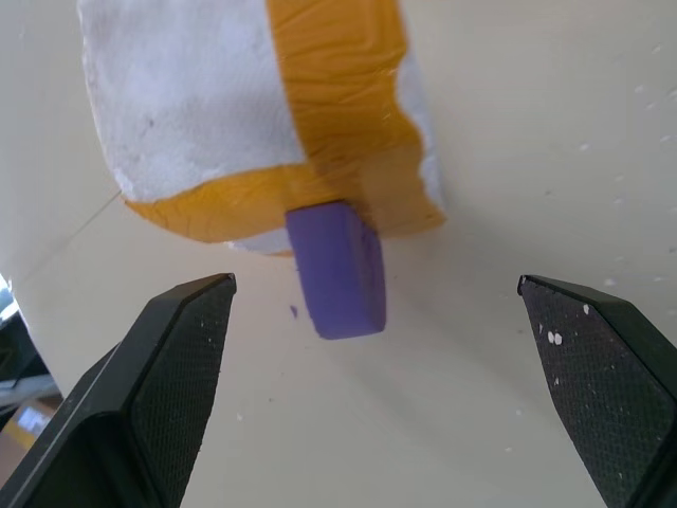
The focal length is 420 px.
Input: Seen from the camera, which is farther off, the spot at (613, 478) or the spot at (367, 24)?
Output: spot at (367, 24)
Input: Estimate depth: the spot at (215, 348). Report lengths in millimetres. Digits only.
Output: 89
Input: What's the length of the vector from the spot at (367, 24) to the spot at (546, 364)? Report lengths in millimetres. Digits only.
Output: 87
